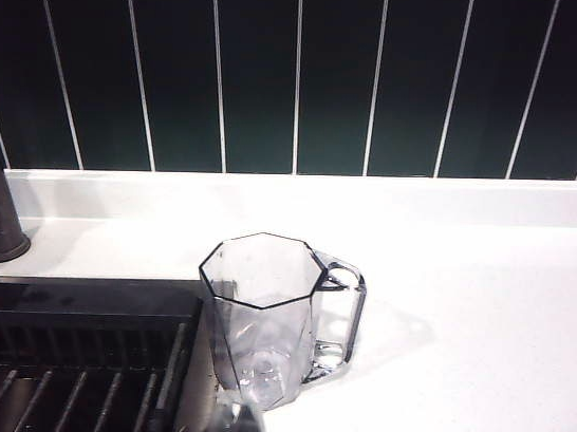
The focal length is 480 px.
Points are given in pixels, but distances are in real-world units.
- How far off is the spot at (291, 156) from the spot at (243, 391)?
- 27.1 cm
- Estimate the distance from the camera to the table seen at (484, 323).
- 41.4 cm
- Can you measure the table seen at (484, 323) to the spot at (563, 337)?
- 6.2 cm
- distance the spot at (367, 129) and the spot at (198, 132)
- 17.7 cm
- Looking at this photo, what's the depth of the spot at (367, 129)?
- 50.6 cm
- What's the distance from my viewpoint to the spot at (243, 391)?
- 32.2 cm
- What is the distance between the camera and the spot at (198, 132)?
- 50.5 cm
